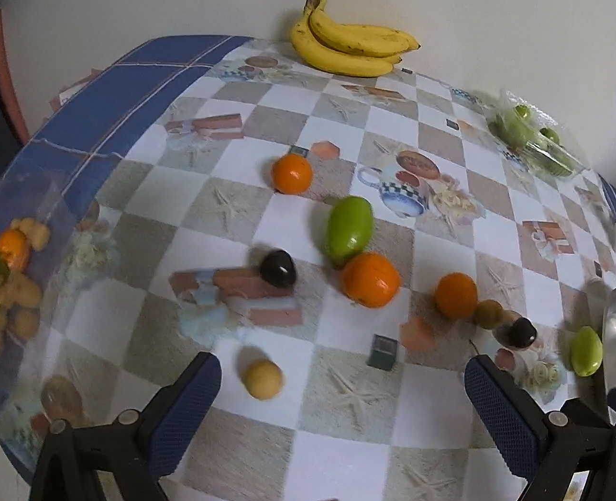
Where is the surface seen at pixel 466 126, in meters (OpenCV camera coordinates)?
(0.234, -0.193, 0.372)

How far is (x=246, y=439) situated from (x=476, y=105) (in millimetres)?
586

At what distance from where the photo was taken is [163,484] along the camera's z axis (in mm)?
132

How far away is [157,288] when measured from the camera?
0.205 m

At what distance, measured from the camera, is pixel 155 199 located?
24.5 cm

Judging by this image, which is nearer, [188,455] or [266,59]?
[188,455]

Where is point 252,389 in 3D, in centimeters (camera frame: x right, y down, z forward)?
(-3.5, 8.3, 16.1)

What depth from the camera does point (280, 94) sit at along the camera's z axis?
34.5 centimetres

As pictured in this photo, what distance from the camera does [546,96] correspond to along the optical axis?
375 mm

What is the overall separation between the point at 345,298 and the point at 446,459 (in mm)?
149

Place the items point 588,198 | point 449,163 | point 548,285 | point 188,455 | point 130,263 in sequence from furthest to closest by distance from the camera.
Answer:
point 588,198 > point 449,163 > point 548,285 > point 130,263 > point 188,455

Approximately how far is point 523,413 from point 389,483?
14.6cm

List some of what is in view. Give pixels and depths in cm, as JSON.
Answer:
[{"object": "small yellow fruit", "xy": [264, 379], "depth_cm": 16.3}]

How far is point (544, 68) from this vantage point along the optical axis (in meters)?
0.336

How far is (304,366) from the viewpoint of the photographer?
0.620 ft

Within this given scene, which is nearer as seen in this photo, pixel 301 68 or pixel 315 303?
pixel 315 303

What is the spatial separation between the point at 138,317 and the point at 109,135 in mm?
248

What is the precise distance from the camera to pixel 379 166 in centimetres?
29.4
